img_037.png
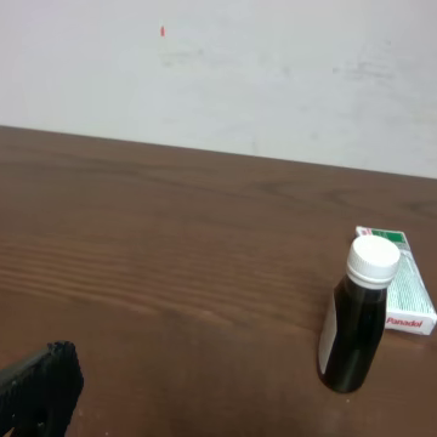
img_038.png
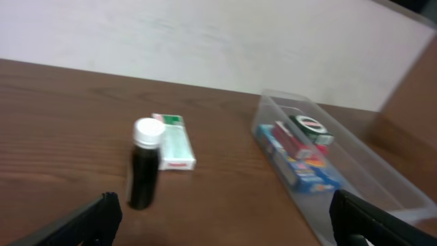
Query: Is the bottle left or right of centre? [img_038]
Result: left
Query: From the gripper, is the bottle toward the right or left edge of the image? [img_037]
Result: right
